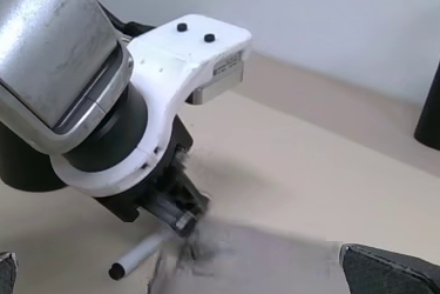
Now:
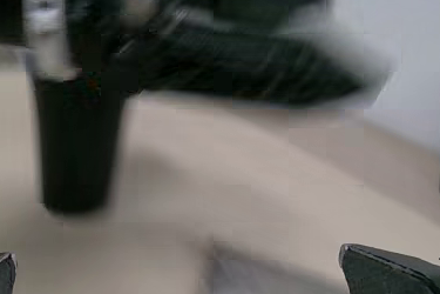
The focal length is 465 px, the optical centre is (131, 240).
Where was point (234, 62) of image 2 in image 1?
moved
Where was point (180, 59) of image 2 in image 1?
moved
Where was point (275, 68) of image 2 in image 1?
moved
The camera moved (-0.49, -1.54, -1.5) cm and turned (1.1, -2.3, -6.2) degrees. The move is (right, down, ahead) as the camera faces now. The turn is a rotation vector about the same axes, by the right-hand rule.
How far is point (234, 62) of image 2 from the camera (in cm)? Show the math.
Match in image 1: it moved, so can't triangulate
Depth ≈ 12.5 cm
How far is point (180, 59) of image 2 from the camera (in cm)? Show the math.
Match in image 1: it moved, so can't triangulate
Depth ≈ 12.9 cm
